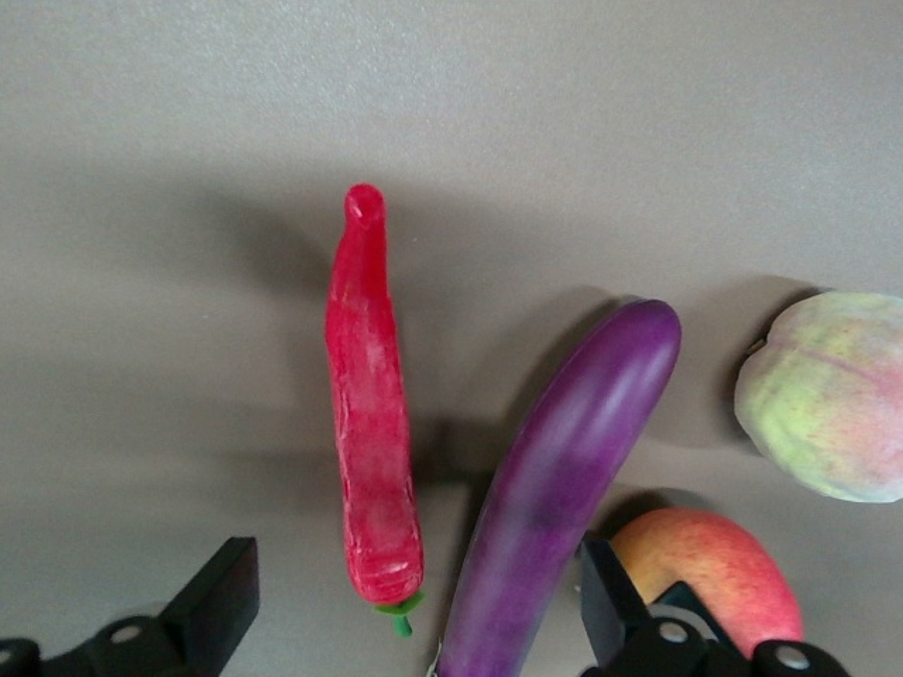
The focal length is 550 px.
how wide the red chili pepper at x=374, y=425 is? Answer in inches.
about 1.0 inches
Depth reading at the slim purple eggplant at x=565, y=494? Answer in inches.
about 7.4 inches
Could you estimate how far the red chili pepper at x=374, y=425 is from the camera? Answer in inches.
about 7.4 inches
